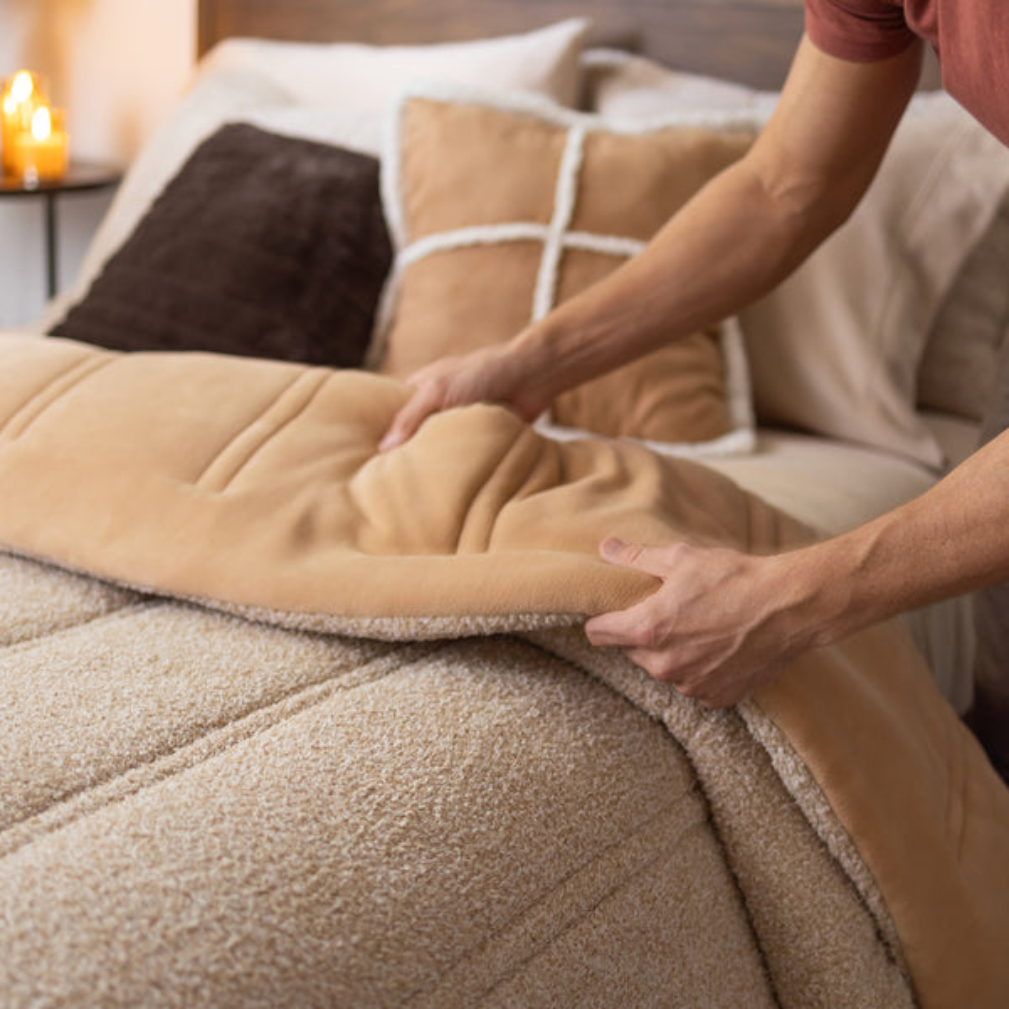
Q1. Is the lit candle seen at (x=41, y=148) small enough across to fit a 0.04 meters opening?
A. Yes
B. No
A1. B. No

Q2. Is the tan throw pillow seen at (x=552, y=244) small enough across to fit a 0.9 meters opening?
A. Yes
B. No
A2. A. Yes

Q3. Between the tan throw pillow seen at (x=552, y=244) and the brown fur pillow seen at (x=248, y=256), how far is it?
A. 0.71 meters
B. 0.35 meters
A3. B. 0.35 meters

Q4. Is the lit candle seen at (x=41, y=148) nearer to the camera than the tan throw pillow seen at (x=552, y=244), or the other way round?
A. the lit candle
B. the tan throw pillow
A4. B. the tan throw pillow

